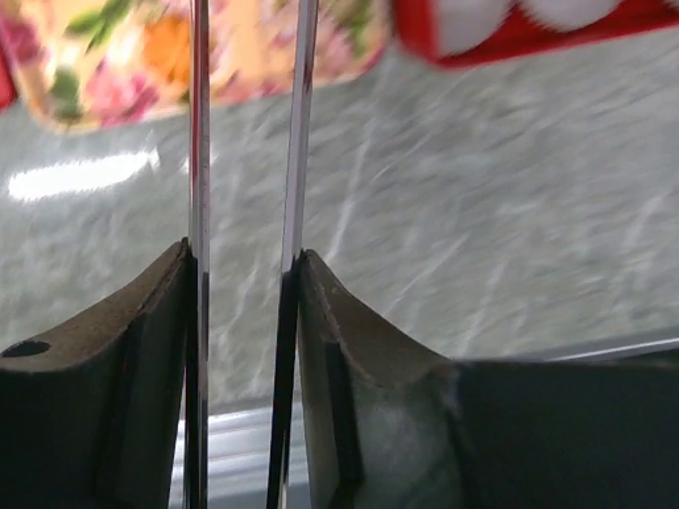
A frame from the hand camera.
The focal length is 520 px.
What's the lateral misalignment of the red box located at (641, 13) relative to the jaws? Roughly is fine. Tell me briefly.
From here, 221 millimeters right.
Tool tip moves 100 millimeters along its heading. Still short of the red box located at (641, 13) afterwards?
yes
